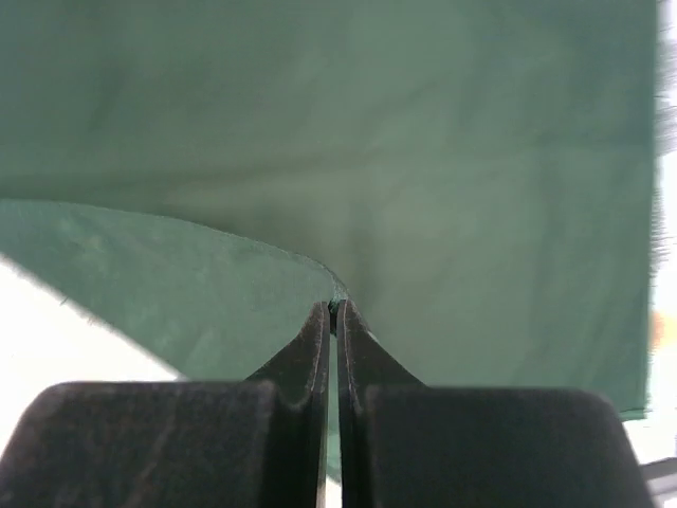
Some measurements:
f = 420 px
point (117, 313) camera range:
0.242 meters
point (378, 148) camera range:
0.260 meters
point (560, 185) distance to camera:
0.295 meters
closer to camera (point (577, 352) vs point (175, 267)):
point (175, 267)
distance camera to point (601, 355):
0.331 meters
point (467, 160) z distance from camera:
0.275 meters
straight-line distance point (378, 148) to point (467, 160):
0.062 meters
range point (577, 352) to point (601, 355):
0.024 meters
